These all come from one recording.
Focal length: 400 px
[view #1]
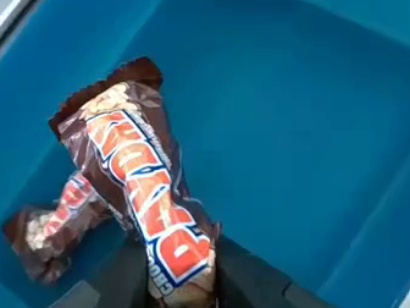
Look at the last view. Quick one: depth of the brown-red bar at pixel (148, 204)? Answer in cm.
9.0
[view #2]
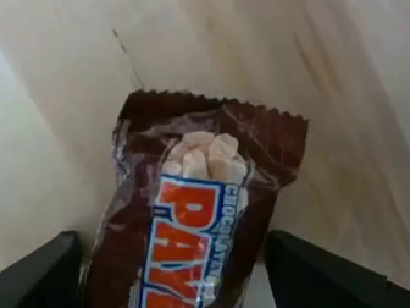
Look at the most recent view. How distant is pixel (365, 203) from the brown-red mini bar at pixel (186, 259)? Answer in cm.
5.5
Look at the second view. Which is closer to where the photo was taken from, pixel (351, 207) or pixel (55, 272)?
pixel (55, 272)
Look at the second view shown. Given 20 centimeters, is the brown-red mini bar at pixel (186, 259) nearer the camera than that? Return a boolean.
True
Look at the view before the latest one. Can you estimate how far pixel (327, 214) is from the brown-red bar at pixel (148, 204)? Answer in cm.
13.8
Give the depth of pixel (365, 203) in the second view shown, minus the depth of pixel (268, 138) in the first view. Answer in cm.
-11.0
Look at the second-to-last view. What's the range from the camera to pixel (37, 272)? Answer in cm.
19.0
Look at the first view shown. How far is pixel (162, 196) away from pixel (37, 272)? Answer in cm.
13.5
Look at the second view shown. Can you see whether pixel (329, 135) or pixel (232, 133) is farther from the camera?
pixel (329, 135)
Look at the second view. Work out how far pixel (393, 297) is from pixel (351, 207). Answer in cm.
4.0
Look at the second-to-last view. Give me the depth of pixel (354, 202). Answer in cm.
20.7
